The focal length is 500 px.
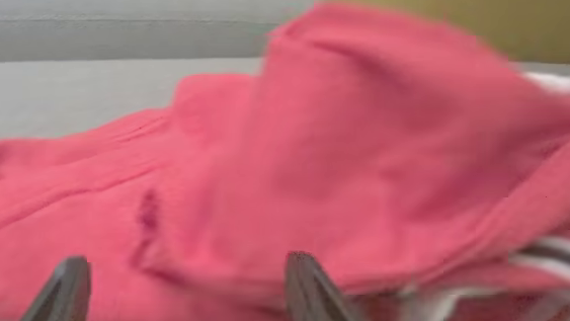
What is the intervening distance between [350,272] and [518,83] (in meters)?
0.057

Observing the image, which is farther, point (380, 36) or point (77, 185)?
point (77, 185)

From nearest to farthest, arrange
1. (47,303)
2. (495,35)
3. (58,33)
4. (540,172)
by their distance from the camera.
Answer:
1. (47,303)
2. (540,172)
3. (58,33)
4. (495,35)

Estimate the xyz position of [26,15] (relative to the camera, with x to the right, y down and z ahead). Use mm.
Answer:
(-225, -130, 418)

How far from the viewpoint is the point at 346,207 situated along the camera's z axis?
125 millimetres

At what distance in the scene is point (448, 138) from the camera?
12.5 cm

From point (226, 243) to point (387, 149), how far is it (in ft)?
0.149

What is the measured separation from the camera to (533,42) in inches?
25.85

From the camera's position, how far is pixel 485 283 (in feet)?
0.385

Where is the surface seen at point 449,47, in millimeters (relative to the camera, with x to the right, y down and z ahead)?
(38, -26, 132)

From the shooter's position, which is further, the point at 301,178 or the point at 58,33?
the point at 58,33

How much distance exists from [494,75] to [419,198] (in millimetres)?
32

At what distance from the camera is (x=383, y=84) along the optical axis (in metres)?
0.127

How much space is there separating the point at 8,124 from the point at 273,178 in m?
0.157

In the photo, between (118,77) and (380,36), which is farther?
(118,77)

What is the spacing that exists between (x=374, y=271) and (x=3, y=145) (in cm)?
13.5

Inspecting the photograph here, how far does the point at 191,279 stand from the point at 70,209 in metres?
0.053

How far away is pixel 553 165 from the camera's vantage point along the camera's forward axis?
124 millimetres

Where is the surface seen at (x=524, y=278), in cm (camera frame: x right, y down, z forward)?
(5.2, 2.6, 11.8)

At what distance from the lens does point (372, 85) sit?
0.419 feet

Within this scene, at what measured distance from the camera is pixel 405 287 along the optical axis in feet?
0.388

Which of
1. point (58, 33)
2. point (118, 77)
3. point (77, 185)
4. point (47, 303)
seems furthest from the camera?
point (58, 33)

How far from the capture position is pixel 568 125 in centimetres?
13.0
